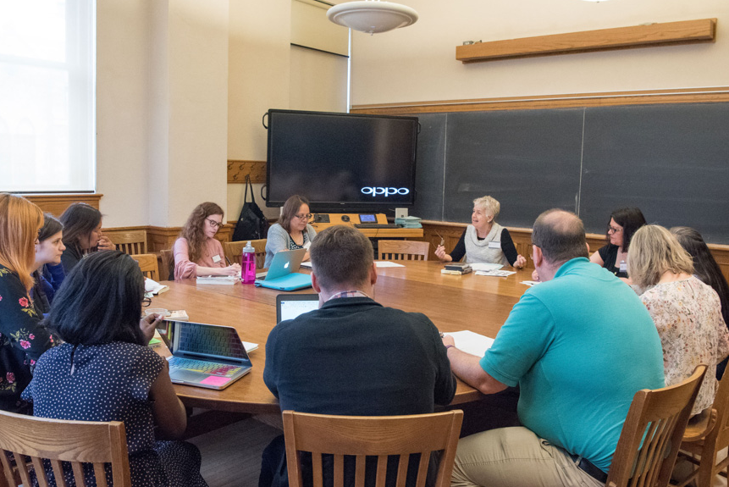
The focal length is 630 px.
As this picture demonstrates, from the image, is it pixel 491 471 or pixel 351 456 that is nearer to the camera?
pixel 351 456

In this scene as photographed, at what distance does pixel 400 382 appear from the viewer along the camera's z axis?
1.49 metres

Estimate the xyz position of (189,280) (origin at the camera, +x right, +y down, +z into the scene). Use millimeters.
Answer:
(-997, 212, 3557)

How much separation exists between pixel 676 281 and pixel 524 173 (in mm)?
3607

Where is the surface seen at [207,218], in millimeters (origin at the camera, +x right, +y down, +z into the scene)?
(-959, -150, 3828)

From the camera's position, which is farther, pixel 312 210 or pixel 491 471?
pixel 312 210

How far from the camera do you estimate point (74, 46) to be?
4.74 meters

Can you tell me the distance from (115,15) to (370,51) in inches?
113

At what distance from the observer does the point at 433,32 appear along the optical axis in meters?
6.45

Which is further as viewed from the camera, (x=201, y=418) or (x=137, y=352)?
(x=201, y=418)

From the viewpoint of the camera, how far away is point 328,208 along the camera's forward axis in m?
6.25

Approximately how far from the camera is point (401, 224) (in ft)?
21.1

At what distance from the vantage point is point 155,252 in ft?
17.3

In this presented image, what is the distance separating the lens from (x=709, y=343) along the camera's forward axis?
2.35 m

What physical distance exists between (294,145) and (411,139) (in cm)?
123

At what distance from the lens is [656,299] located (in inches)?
91.3

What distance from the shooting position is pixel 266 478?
5.93ft

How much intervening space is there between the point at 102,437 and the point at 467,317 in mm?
1770

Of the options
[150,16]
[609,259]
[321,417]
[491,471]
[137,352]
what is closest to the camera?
[321,417]

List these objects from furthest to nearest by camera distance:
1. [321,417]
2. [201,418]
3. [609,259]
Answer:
[609,259] → [201,418] → [321,417]

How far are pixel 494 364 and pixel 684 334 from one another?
2.91 feet

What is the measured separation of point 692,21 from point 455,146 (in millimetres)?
2312

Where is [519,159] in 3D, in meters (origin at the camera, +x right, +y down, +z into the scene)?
(1.45, -0.79, 5.92)
